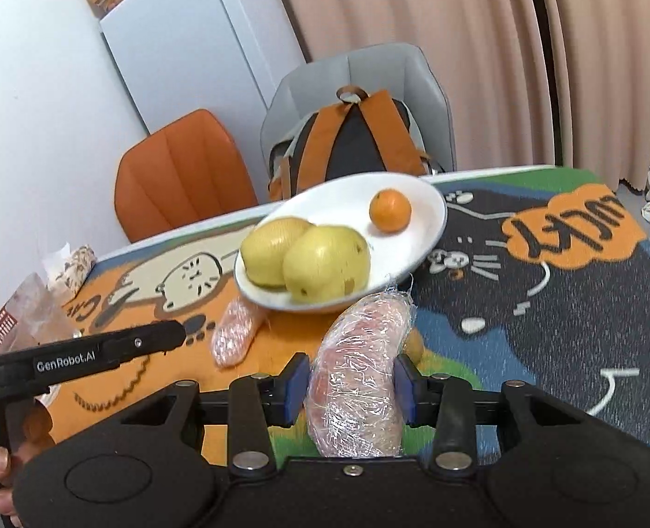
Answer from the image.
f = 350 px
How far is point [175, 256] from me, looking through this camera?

approx. 515 millimeters

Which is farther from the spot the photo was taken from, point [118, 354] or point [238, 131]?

point [238, 131]

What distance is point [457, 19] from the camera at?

approx. 1035 millimeters

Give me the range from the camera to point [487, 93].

approx. 1204 millimeters

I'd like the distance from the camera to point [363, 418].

approx. 111 millimeters

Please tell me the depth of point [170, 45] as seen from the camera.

approx. 902 millimeters

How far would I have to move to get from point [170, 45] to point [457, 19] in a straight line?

approx. 1060 millimeters

